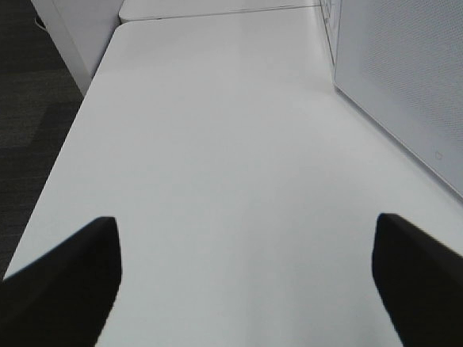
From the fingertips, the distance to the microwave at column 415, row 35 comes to 0.315 m.
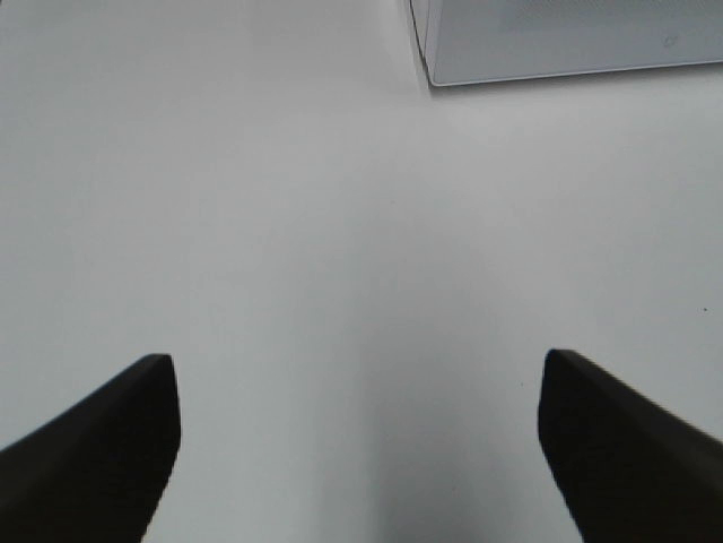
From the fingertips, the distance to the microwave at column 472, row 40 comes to 0.309 m.
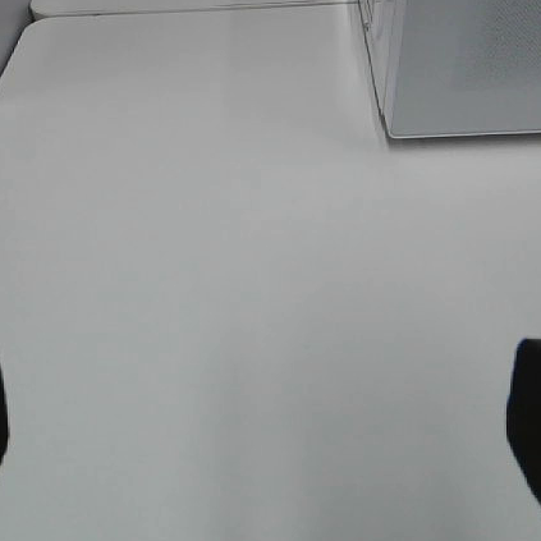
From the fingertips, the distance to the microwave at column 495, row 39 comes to 0.383 m.
